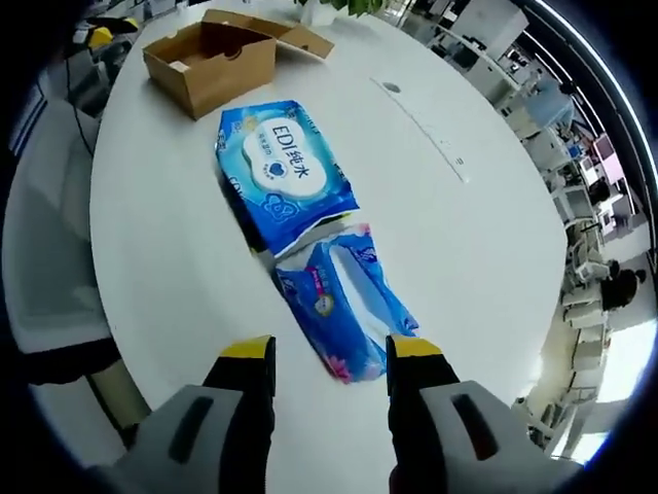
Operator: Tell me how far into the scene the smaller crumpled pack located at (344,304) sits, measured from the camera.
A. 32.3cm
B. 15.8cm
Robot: B
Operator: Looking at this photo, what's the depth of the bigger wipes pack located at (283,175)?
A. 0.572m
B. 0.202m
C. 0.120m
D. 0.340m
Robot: B
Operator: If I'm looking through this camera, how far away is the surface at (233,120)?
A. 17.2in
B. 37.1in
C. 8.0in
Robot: C
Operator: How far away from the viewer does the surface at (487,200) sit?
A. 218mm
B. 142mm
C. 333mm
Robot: C
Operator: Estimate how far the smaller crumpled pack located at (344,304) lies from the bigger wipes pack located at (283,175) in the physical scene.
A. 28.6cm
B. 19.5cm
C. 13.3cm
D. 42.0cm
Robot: C
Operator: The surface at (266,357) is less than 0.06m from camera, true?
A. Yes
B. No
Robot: B
